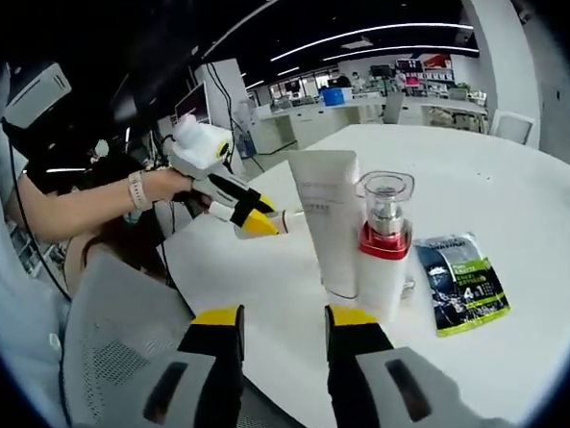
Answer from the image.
How far is the spot at pixel 433,130 from where the picture was taken? A rough figure will do.
697 mm
What's the camera's distance to the spot at pixel 294,368? A rough figure will do.
168 mm
In terms of distance from the camera, by what margin does the spot at pixel 389,326 exceed the spot at pixel 359,317? A rough figure will do.
88 mm
How far away from the viewer does the spot at pixel 442,312 sit? A rough figure will do.
157 mm
Is it the spot at pixel 133,192 or the spot at pixel 286,60 that's closer to the camera?
the spot at pixel 133,192
Judging from the image, how far is the spot at pixel 294,368 from the spot at pixel 433,130? A rough figure will do.
1022 mm
Estimate the true distance between the spot at pixel 389,326 and the spot at pixel 133,192. A rough figure will do.
374 mm
